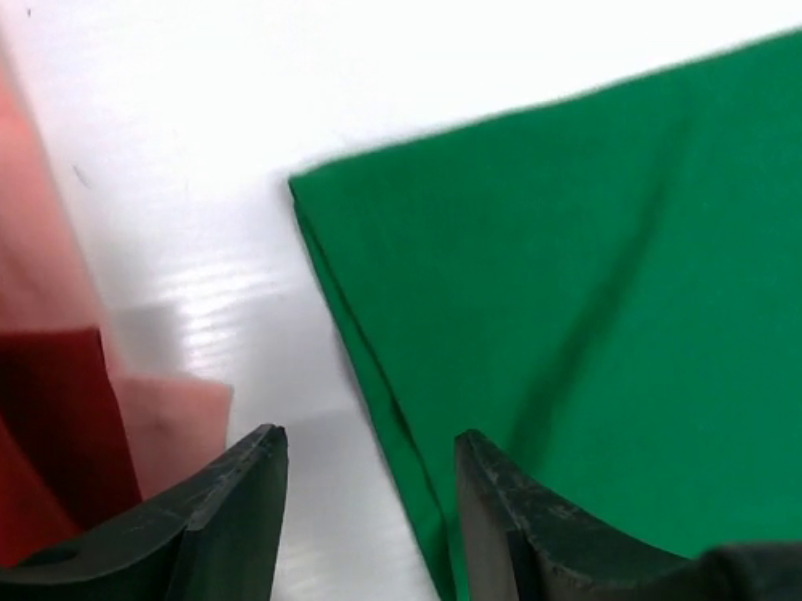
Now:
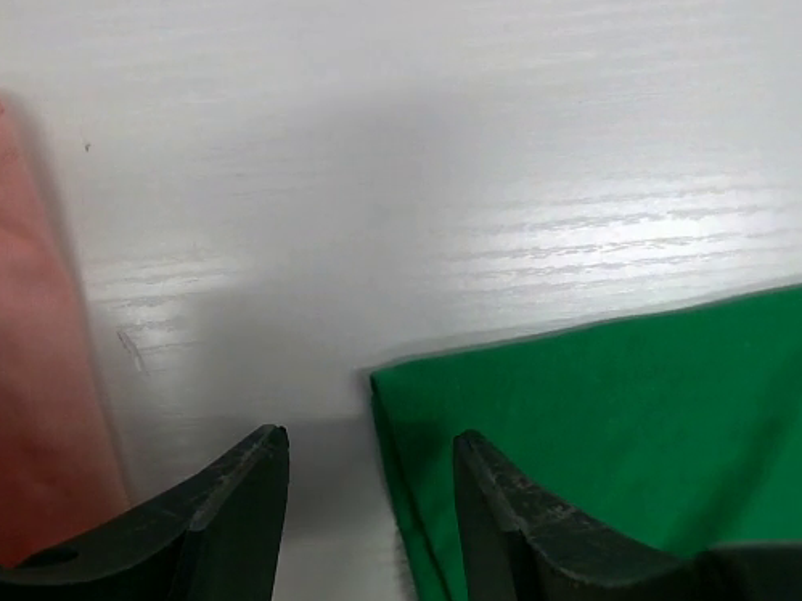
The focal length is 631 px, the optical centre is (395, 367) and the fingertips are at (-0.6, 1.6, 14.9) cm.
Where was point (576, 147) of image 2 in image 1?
out of view
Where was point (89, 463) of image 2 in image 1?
[63, 271]
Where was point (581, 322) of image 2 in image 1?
[470, 119]
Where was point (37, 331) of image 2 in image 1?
[4, 159]
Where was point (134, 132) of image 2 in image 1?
out of view
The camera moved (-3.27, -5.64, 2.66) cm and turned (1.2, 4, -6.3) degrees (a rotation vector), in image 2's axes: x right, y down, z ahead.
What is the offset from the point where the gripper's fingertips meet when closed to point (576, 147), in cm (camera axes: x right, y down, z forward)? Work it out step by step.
Match in image 1: out of view, so can't triangulate
Estimated depth ≈ 15.7 cm
Right of the camera = (x - centre x) · depth / focal length = (576 - 395) · 15.7 / 631 = 4.5 cm
Down from the camera = (y - centre y) · depth / focal length = (147 - 367) · 15.7 / 631 = -5.5 cm
Offset = (right, down, depth) - fingertips = (4.5, -5.5, 15.7) - (-0.6, 1.6, 14.9) = (5.1, -7.1, 0.8) cm
Between the fingers? no
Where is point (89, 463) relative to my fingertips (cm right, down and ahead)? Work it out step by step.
Match in image 1: (63, 271)
Lens distortion: small
Without the rotation = (63, 271) rotated by (-1.2, -4, 6.3) degrees = (18, 241)
Parallax in y = 241 - 463 = -222 px
Pixels from centre = 241 - 367 = -126 px
Depth = (focal length · move down - pixels from centre · move ahead) / parallax = (631 · (-5.64) - (-126) · 2.66) / (-222) = (-3558.84 - (-335.16)) / (-222) = -3223.68 / (-222) = 14.5 cm
Right of the camera = (x - centre x) · depth / focal length = (89 - 395) · 14.5 / 631 = -7.0 cm
Down from the camera = (y - centre y) · depth / focal length = (463 - 367) · 14.5 / 631 = 2.2 cm
Offset = (right, down, depth) - fingertips = (-7.0, 2.2, 14.5) - (-0.6, 1.6, 14.9) = (-6.4, 0.6, -0.4) cm
Between the fingers? no
